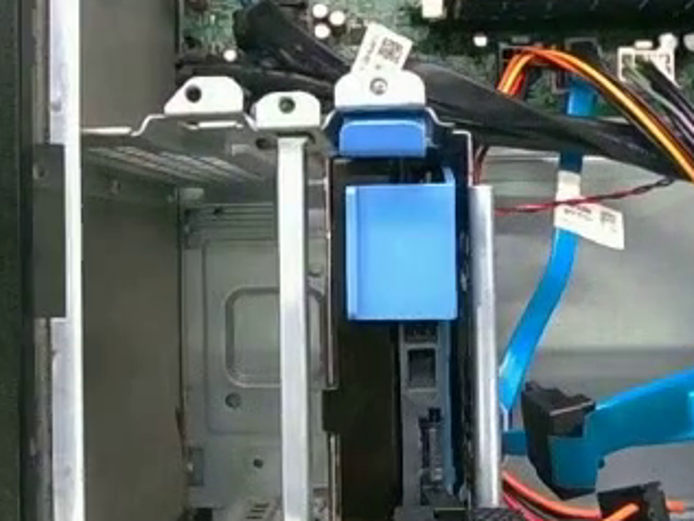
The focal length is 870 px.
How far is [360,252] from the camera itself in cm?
16.6

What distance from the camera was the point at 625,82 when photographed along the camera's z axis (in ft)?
0.897

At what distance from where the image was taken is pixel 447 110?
0.241 m

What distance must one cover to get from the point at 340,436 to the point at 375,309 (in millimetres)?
27

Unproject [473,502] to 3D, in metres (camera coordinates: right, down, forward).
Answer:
(0.026, 0.049, 0.177)

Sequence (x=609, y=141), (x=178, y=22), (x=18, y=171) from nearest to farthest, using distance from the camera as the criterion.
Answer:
(x=18, y=171), (x=609, y=141), (x=178, y=22)

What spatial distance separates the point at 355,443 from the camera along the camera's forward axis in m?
0.173

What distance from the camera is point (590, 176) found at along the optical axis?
0.260 metres

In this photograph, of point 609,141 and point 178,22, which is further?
point 178,22

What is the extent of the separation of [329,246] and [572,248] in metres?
0.105

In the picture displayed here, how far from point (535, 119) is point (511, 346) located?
0.066m

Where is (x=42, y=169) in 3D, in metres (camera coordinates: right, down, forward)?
(-0.055, -0.017, 0.160)

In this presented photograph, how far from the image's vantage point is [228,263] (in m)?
0.326

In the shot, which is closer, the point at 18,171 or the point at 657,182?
the point at 18,171

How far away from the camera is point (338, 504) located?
0.570 feet

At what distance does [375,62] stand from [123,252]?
9.1cm

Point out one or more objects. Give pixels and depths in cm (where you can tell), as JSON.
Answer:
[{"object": "blue ribbon cable", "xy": [688, 401]}, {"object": "grey metal drive cage", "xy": [250, 311], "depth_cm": 32.5}, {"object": "blue-framed silver disk", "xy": [403, 255], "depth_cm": 16.6}]

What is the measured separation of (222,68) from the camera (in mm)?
261
